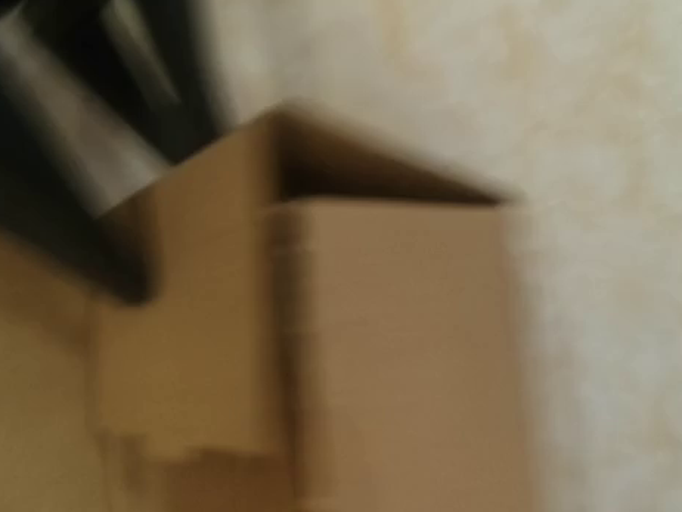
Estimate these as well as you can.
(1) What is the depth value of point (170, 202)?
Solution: approximately 0.165 m
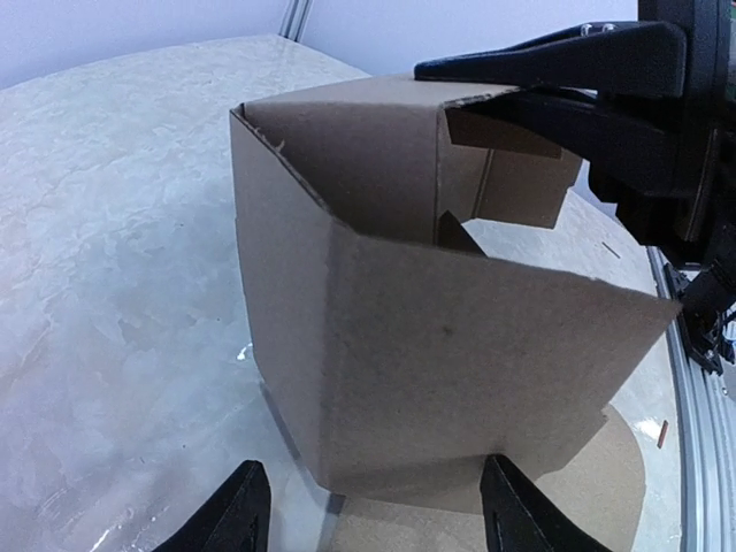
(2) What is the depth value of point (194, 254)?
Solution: approximately 0.219 m
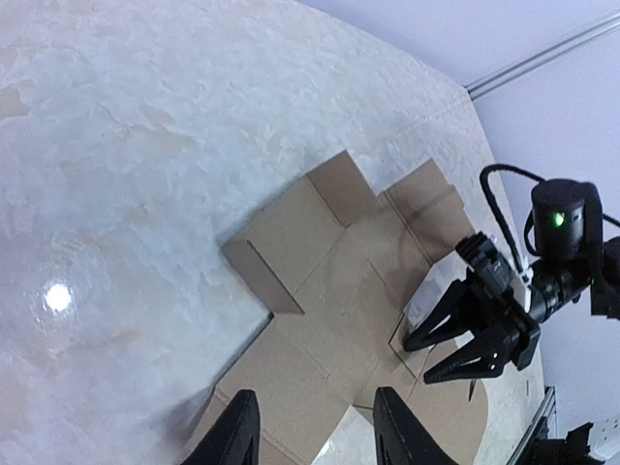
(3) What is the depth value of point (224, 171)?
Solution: approximately 0.237 m
